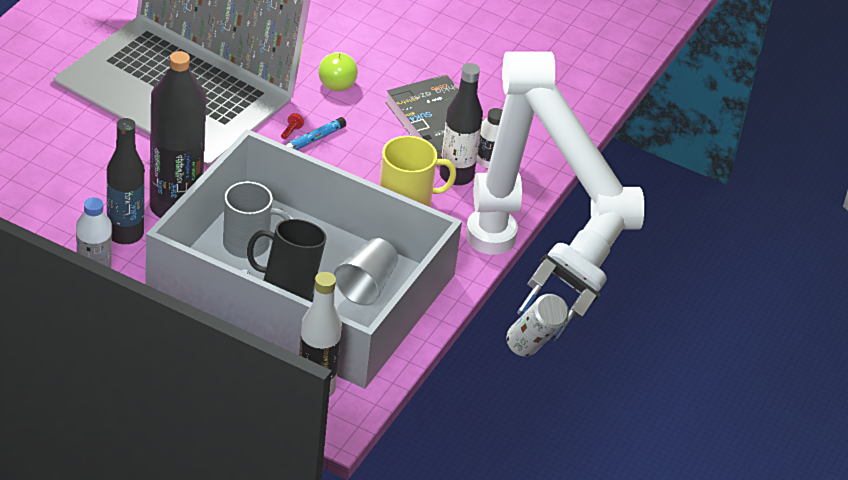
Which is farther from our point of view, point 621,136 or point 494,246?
point 621,136

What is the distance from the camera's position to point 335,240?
3851 millimetres

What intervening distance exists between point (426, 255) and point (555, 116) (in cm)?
40.3

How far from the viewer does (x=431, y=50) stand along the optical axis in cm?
423.8

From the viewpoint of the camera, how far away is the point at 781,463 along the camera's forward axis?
461.3 centimetres

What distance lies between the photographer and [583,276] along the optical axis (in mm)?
3494

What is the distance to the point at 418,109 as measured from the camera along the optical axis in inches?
160.29

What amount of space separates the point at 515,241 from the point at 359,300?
0.301m

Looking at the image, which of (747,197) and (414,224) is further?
(747,197)

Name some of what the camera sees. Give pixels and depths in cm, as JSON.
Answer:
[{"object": "mug", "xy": [413, 169], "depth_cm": 393.9}, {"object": "can", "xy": [537, 325], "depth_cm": 341.0}]

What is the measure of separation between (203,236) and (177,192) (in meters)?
0.084

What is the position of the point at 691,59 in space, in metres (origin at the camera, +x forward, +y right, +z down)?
(5.043, 0.573, -0.387)

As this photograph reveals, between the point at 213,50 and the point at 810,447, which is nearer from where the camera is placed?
the point at 213,50

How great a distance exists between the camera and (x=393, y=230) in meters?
3.813

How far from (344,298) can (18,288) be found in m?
0.573

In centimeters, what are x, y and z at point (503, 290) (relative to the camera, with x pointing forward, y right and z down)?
(489.5, 16.5, 10.5)

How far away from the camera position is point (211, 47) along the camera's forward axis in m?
4.143

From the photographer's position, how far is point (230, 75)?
162.12 inches
